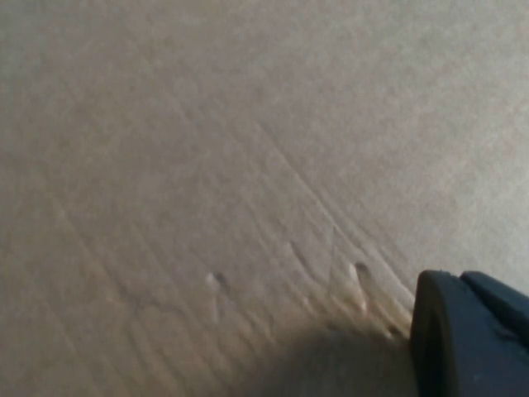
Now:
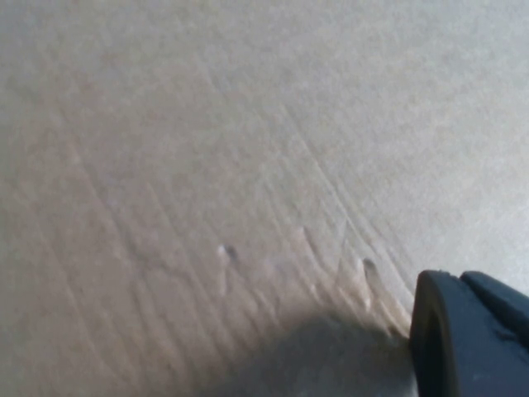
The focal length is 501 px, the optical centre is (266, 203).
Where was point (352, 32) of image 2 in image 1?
[321, 35]
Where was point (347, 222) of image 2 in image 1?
[334, 228]
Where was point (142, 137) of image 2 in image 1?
[122, 182]
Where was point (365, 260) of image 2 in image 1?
[357, 264]
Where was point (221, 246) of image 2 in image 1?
[209, 274]
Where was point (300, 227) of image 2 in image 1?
[287, 242]
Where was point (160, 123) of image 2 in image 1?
[138, 165]
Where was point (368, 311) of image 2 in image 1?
[365, 314]
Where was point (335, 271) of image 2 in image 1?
[326, 280]
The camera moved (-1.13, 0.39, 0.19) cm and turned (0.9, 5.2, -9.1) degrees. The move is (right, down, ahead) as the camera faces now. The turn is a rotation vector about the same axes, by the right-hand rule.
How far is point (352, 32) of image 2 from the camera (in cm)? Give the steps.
Match in image 1: (321, 35)
Lens distortion: small
With the camera's turn undone = (321, 35) rotated by (-0.9, -5.2, 9.1) degrees = (300, 52)
Parallax in x = 300 − 352 = -52 px
Pixels from centre = 300 − 266 = 34 px
Depth = (focal length × move right − pixels from centre × move ahead) / parallax = (501 × (-1.13) − 34 × 0.19) / (-52) = (-566.13 − 6.46) / (-52) = -572.59 / (-52) = 11.0 cm
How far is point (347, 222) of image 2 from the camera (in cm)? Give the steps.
Match in image 1: (334, 228)
Lens distortion: small
With the camera's turn undone = (334, 228) rotated by (-0.9, -5.2, 9.1) degrees = (283, 242)
Parallax in x = 283 − 347 = -64 px
Pixels from centre = 283 − 266 = 17 px
Depth = (focal length × move right − pixels from centre × move ahead) / parallax = (501 × (-1.13) − 17 × 0.19) / (-64) = (-566.13 − 3.23) / (-64) = -569.36 / (-64) = 8.9 cm
